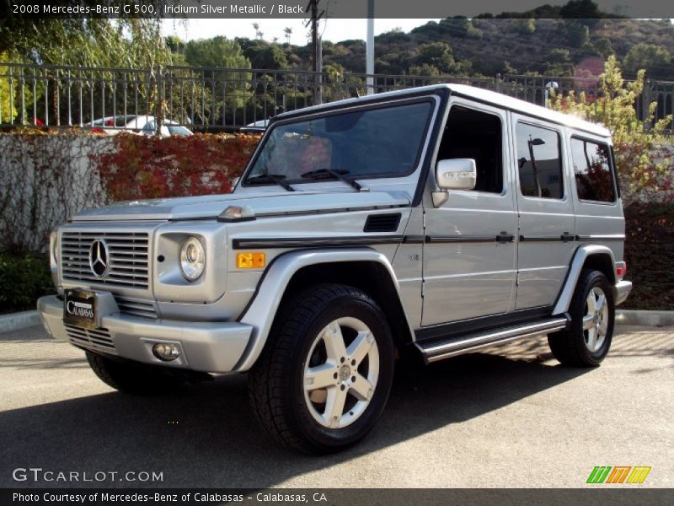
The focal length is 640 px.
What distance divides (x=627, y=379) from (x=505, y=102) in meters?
2.43

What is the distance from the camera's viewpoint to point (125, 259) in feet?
10.8

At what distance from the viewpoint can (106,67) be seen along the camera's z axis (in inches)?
412

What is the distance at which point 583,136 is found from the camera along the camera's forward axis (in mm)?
5742

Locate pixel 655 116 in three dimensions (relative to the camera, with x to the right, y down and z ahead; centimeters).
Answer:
(553, -236, 1118)

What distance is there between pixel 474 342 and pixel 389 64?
62.1 meters

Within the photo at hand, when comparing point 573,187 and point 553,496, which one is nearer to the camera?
point 553,496

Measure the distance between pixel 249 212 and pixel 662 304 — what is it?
7343 mm

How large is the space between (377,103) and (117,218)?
1.90 metres

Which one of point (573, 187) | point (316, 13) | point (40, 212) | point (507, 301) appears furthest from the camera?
point (316, 13)

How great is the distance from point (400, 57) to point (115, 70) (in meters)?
58.9

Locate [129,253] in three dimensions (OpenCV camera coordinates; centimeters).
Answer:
(-106, 0, 327)

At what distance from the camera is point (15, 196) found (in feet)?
30.9

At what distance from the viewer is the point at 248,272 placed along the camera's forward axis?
309 cm

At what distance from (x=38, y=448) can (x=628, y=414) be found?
359 centimetres

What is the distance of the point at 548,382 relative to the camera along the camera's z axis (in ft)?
16.6

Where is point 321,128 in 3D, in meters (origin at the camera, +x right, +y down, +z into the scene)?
(-0.11, -0.88, 4.56)

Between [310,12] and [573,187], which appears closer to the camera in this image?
[573,187]

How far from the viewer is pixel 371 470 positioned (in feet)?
10.5

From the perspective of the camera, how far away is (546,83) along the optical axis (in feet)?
37.4

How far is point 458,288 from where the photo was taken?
412 cm

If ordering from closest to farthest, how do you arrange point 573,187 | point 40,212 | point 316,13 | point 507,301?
point 507,301 → point 573,187 → point 40,212 → point 316,13
